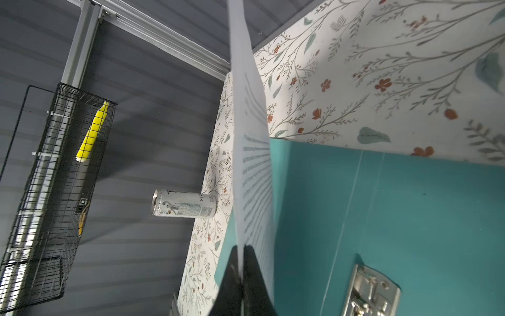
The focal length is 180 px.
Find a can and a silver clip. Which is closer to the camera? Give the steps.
Can: pixel (185, 203), depth ≈ 41.2 cm
Silver clip: pixel (371, 292), depth ≈ 16.2 cm
Compare the depths: 16.2 < 41.2
Closer to the camera: silver clip
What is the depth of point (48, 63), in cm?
40.8
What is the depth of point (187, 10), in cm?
43.7
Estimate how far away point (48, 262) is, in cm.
41.4
